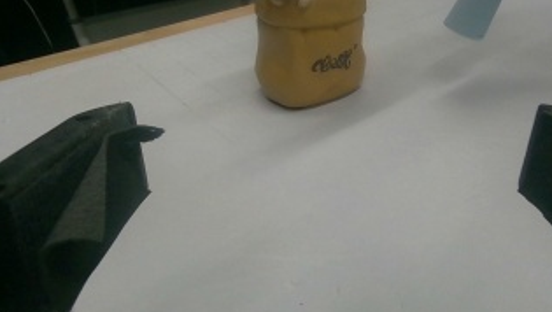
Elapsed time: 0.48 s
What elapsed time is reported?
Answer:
The reported elapsed time is 0.48 s.
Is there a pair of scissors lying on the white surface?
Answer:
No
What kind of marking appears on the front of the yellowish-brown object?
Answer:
Dark, script-like lettering
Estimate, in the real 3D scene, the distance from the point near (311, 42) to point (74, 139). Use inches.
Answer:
13 in
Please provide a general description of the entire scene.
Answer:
A yellowish-brown container with dark lettering stands on a white surface, with part of a light blue object visible at the upper right. Dark gripper fingers enter the view from the left and right sides. A light brown edge borders the surface at the upper left, with a dark area beyond it.
